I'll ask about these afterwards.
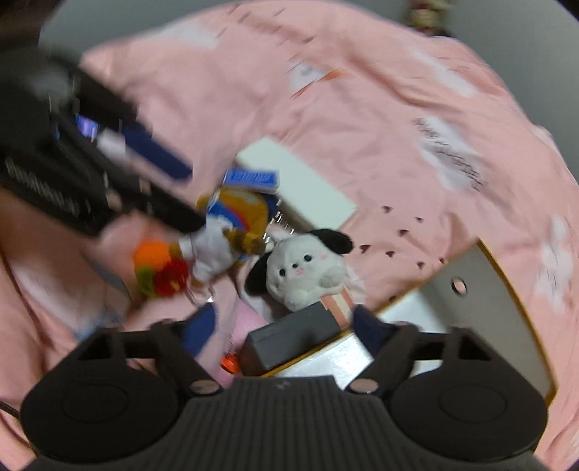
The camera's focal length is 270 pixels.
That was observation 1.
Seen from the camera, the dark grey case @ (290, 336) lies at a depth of 0.189 meters.
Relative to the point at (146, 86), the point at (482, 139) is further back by 0.113 meters.
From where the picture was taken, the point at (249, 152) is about 0.301 meters away.
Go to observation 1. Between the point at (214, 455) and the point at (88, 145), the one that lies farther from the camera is the point at (88, 145).
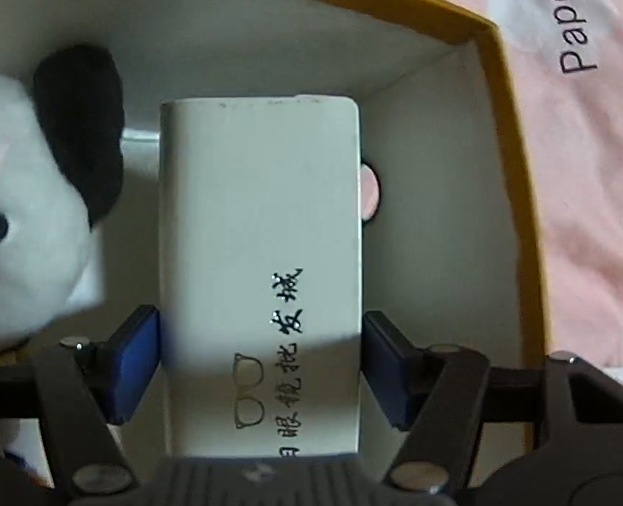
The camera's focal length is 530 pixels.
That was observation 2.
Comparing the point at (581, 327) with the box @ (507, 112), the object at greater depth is the point at (581, 327).
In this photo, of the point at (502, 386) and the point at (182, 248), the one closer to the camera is the point at (502, 386).
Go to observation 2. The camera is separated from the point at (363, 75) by 0.164 meters.
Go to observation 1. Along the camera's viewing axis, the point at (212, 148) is 0.274 meters out.
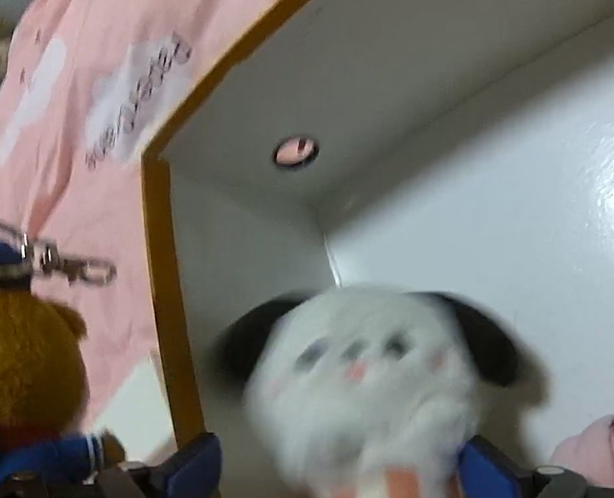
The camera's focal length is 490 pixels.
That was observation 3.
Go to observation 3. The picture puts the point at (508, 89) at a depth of 0.212 meters.
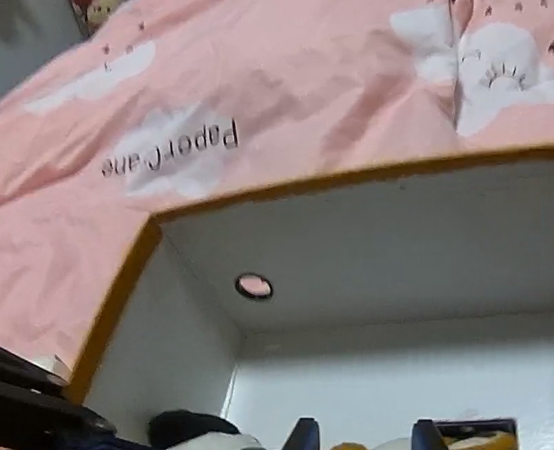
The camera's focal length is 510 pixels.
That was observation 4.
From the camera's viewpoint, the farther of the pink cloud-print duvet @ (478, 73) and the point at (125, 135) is the point at (125, 135).
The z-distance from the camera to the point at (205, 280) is 0.294 meters.
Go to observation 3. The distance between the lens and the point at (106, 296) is 0.381 meters.
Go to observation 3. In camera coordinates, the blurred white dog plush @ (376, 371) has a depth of 0.115 meters.
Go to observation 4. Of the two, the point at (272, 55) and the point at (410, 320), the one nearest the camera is the point at (410, 320).
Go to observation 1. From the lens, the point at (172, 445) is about 0.034 meters away.
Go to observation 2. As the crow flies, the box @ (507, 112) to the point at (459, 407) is 0.082 meters.
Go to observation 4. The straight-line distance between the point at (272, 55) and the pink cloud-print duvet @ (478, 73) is 0.195 meters.
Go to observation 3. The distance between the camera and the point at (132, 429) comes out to 0.286 meters.
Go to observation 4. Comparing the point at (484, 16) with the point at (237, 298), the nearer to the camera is the point at (237, 298).
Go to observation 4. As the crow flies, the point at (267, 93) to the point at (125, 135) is 0.179 meters.
